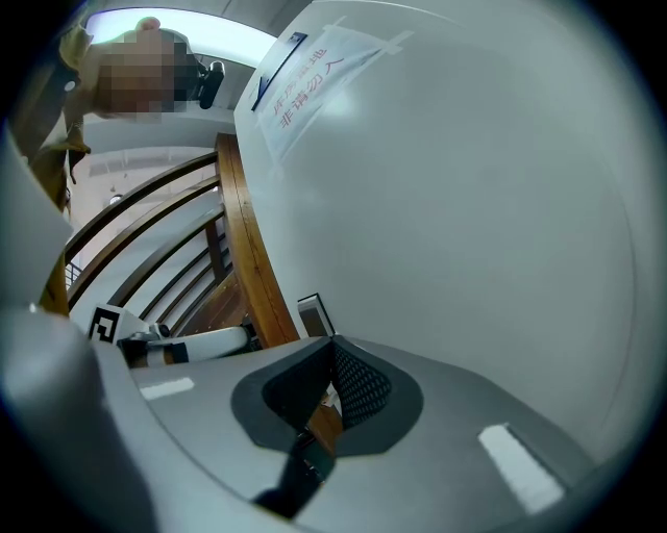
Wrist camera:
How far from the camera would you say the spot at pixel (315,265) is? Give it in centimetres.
27.3cm
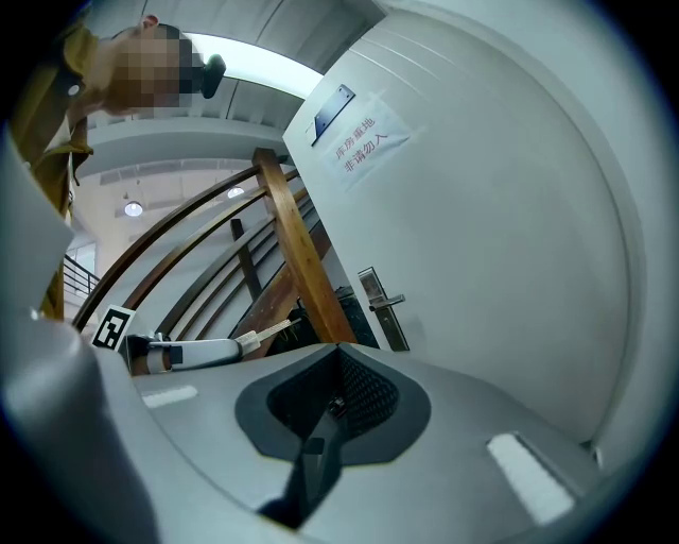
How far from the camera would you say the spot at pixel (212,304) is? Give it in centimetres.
160.1cm
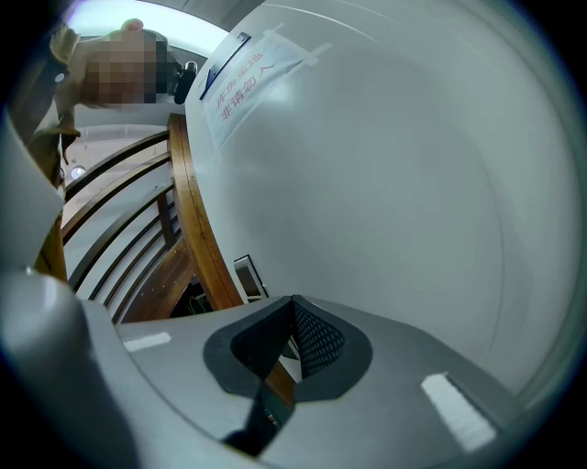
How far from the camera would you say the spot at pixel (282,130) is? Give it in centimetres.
20.6cm
